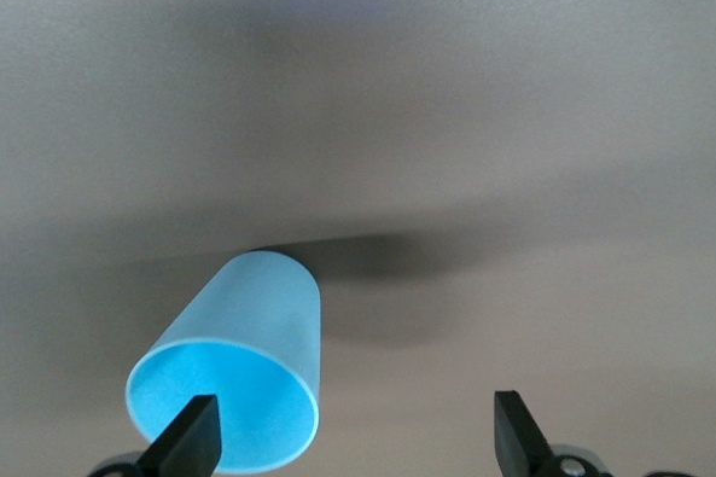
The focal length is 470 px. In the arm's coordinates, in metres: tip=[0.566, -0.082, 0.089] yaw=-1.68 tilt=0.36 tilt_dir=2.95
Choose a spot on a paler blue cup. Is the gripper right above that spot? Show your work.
Paler blue cup: pixel (243, 345)
Where the gripper would land: (372, 257)
Gap right in the image: about -0.043 m
Gap up in the image: about 0.010 m (measured in the arm's xy plane; from this camera angle, the point appears below the landing spot)
Image right, in the arm's axes = (cos(yaw), sin(yaw)) = (cos(-1.68), sin(-1.68)) = (-0.109, -0.994)
Image up, in the arm's axes = (-sin(yaw), cos(yaw)) = (0.994, -0.109)
Move = gap right * image right + gap up * image up = -0.043 * (-0.109, -0.994) + 0.010 * (0.994, -0.109) = (0.015, 0.042) m
Goal = tip + move = (0.566, -0.082) + (0.015, 0.042) = (0.581, -0.040) m
Length of the move = sqrt(0.015^2 + 0.042^2) = 0.045 m
Lined up (within 0.02 m)? 0.045 >= 0.02, so no
